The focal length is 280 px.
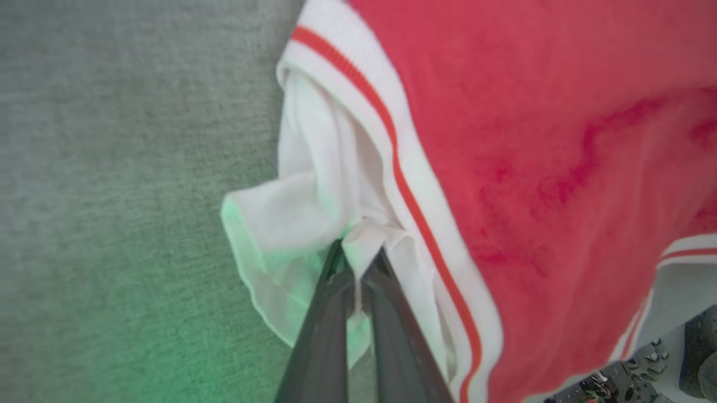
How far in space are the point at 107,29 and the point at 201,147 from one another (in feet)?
0.129

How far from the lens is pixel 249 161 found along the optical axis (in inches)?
3.31

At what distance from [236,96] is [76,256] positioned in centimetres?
6.5

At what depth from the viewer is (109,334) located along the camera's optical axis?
79 mm

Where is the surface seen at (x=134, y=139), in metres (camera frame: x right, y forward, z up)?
(-0.064, 0.077, 0.016)

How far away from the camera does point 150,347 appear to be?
8.4 cm

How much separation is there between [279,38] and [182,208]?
0.059 meters

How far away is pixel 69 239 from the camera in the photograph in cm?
7.4

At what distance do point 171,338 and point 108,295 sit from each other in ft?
0.075

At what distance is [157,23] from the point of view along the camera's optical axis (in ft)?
0.244

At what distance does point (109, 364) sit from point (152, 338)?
0.047ft

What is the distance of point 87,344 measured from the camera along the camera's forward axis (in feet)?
0.252

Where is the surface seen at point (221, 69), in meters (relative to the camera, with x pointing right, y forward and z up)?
(-0.040, 0.079, 0.036)

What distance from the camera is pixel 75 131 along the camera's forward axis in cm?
7.2

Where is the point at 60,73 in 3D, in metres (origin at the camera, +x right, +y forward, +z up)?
(-0.079, 0.068, 0.032)

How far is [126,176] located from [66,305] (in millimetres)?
41

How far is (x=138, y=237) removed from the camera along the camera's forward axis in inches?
3.15

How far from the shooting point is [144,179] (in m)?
0.079
